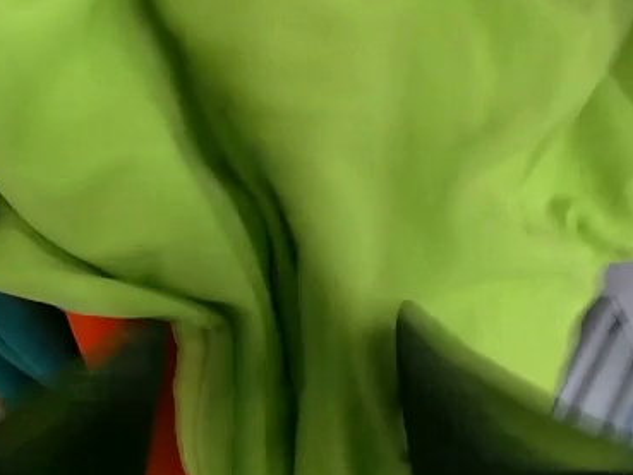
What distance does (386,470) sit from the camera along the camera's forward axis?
0.146 metres

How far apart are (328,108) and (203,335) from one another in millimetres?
57

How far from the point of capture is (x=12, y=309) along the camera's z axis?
165 mm

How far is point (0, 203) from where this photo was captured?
13.9cm

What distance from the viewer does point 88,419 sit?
0.091 metres

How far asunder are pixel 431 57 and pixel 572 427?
10.8cm

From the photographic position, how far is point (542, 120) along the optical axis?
19.3 cm

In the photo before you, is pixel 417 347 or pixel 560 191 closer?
pixel 417 347

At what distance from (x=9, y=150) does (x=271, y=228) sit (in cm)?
5.8

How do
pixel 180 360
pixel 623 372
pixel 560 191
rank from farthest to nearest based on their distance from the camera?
pixel 623 372, pixel 560 191, pixel 180 360

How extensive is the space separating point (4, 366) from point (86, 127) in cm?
8.0

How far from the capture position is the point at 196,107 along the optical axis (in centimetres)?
15.1

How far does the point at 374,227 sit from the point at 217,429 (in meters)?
0.058

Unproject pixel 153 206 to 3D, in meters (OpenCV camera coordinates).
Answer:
(-0.035, -0.006, 0.140)

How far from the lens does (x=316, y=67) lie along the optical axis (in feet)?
0.481

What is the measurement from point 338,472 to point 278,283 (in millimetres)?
43

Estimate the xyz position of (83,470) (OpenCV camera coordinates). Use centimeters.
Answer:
(-3.2, 3.2, 9.0)

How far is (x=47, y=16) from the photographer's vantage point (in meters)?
0.131

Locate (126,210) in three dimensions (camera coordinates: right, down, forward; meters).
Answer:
(-0.040, -0.006, 0.139)

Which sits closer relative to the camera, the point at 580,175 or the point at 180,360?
the point at 180,360

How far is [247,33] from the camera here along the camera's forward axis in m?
0.142

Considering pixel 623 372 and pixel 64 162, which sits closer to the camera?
pixel 64 162

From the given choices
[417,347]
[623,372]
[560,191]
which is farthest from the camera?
[623,372]
